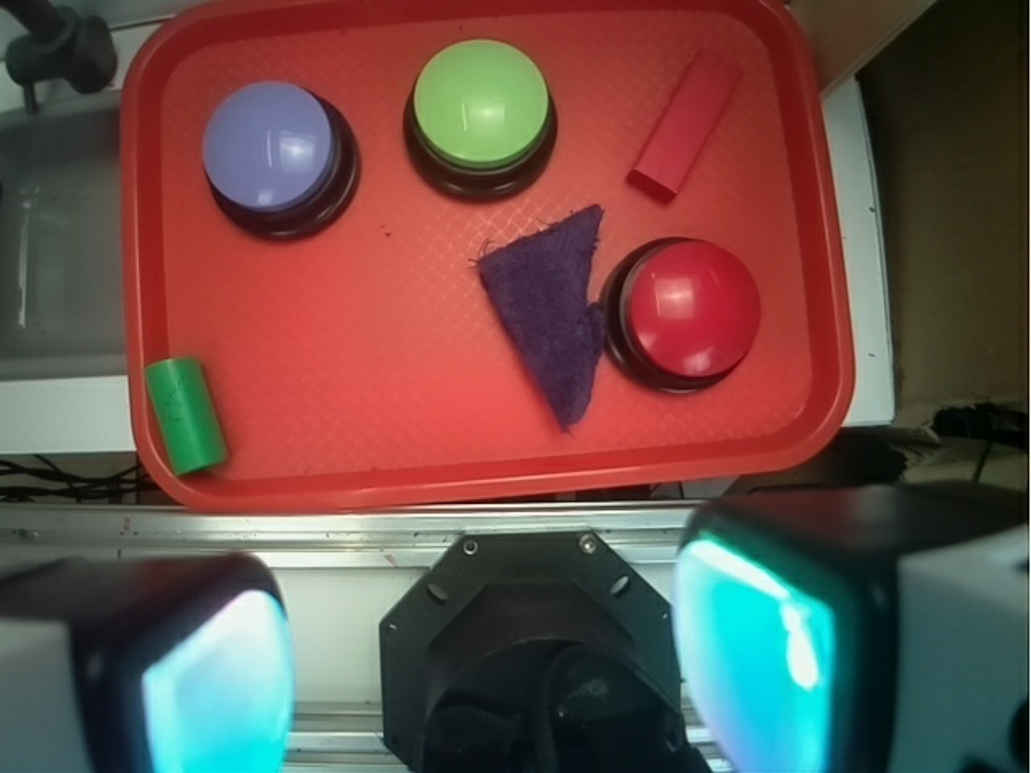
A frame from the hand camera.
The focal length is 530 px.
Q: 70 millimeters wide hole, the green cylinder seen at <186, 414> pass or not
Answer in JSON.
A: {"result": true}
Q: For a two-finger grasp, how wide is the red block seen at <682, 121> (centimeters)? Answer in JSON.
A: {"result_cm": 3.0}
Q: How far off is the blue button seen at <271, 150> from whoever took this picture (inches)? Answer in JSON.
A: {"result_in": 10.8}
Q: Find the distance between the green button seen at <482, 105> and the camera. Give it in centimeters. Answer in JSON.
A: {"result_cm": 27.5}
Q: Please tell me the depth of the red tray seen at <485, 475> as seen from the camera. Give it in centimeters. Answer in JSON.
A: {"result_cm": 29.6}
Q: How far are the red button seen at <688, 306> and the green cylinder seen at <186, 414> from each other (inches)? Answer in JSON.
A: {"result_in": 10.7}
